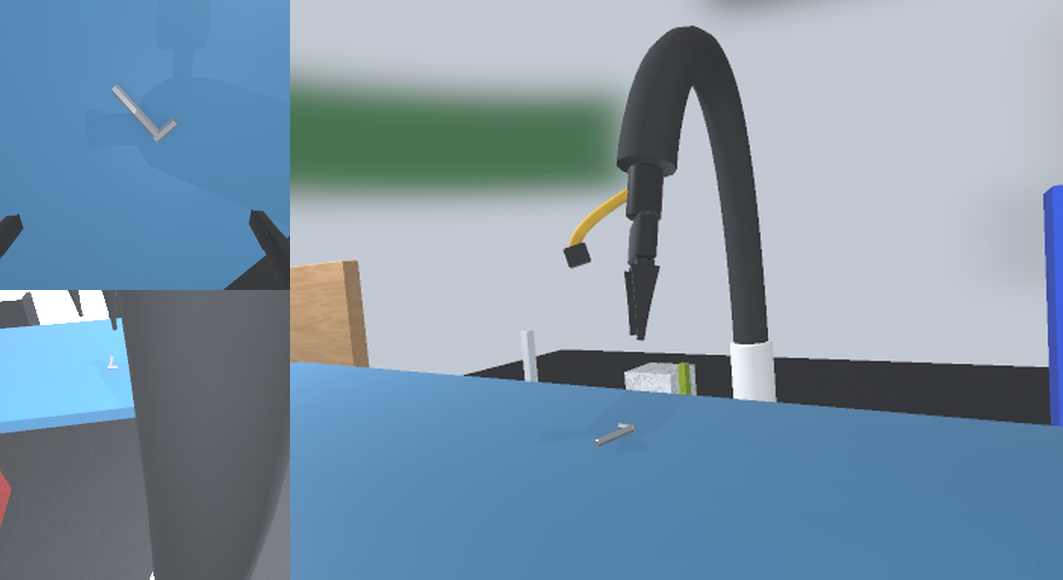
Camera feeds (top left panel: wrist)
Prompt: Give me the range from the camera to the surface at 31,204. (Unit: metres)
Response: Somewhere near 0.243 metres.

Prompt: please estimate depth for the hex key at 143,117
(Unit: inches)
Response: 7.8 inches, roughly.

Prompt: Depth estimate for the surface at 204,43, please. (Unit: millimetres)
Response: Somewhere near 182 millimetres.

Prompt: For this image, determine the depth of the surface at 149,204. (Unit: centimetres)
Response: The surface at 149,204 sits about 22.6 centimetres away.

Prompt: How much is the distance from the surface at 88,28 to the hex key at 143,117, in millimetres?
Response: About 86 millimetres apart.

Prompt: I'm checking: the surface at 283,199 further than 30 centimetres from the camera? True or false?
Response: false

